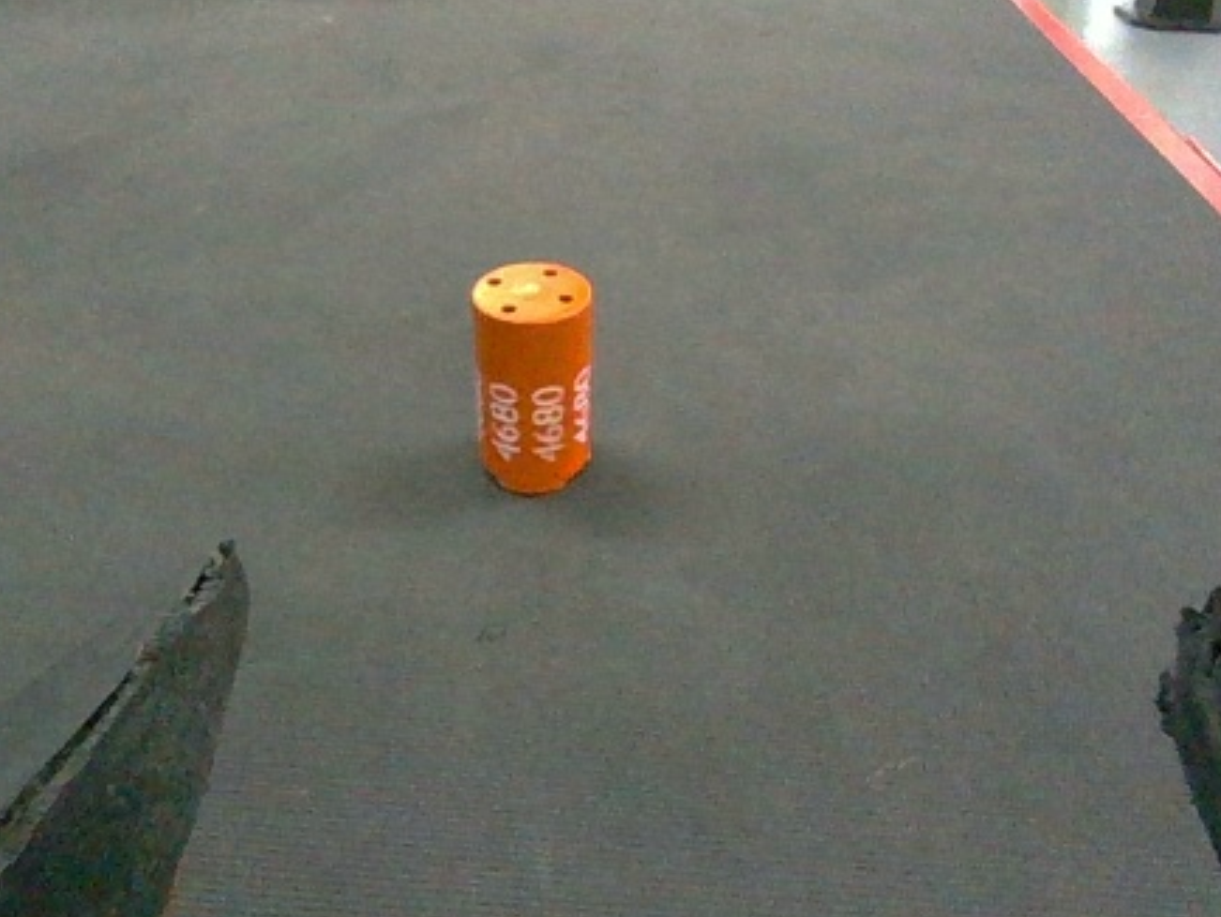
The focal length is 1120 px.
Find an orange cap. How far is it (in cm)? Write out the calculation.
Position in the image: (530, 378)
Endpoints: (533, 263), (533, 496)
Size in pixels = 496 − 263 = 233 px
True size ≈ 9.2 cm
Depth = focal length × true size ÷ size in pixels = 1120 × 9.2 ÷ 233 = 44.2 cm
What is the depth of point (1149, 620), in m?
0.390
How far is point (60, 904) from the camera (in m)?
0.073
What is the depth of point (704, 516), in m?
0.435
